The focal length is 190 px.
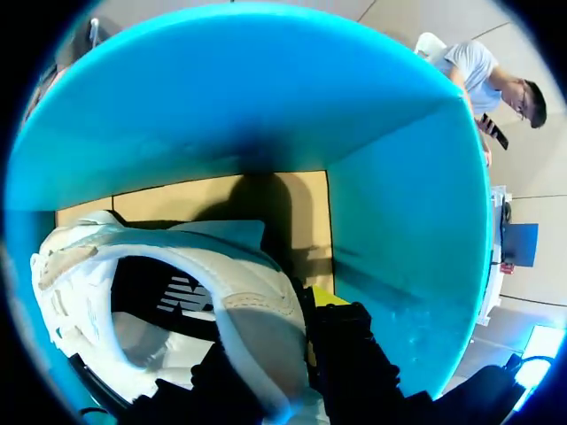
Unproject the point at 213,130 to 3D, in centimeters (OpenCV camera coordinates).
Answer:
(-3.5, -3.7, 6.7)

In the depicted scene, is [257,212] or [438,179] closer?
[438,179]

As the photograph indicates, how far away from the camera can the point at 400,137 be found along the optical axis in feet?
0.25

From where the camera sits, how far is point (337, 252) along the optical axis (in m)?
0.16

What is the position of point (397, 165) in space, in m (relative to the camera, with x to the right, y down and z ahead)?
(0.052, -0.027, 0.084)

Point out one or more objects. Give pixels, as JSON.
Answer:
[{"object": "white shoe", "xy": [238, 283]}]

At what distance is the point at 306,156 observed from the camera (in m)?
0.12

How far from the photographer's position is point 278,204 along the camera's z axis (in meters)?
0.16

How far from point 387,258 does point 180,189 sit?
16.1 centimetres

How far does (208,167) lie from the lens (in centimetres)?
11.3

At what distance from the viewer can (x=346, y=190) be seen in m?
0.14

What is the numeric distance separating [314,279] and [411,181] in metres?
0.12

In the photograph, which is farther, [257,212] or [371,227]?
[257,212]

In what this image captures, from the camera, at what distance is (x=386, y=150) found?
0.09m

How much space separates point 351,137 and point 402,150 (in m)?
0.03

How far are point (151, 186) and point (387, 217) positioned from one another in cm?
17.8

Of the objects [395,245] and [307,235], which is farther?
[307,235]

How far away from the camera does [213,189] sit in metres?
0.14
